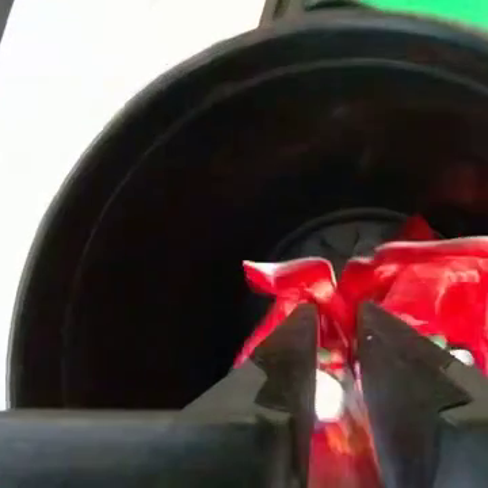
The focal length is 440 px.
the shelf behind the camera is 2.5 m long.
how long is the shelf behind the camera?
2.5 m long

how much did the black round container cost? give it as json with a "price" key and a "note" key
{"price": null, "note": "can't tell the price from the photo"}

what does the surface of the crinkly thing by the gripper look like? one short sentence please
it's shiny and wrinkled, with some pale and green patches.

Find the offset of the red packet at pixel <448, 293> from the fingertip point, expressed in the gripper frame. In centimeters, please.
right: 3.0 cm / up: 0.3 cm / forward: 1.2 cm

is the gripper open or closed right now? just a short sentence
it looks closed around something, with the fingers pinching it.

